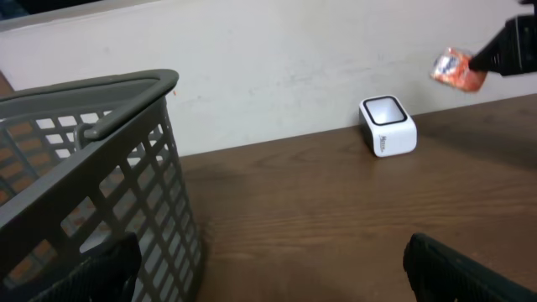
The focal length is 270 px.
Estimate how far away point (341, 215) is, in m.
0.446
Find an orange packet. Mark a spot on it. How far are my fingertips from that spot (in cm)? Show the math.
Where the fingertips would meet: at (267, 247), depth ≈ 9.5 cm
Orange packet: at (451, 72), depth ≈ 41.1 cm
Forward = object depth − fingertip depth = 41.1 − 9.5 = 31.6 cm
Right of the fingertips ≈ 27.7 cm
Down from the fingertips ≈ -15.4 cm
Distance = √(forward² + right² + down²) = √(31.6² + 27.7² + (-15.4)²) = 44.8 cm
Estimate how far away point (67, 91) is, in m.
0.327
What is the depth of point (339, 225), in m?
0.430
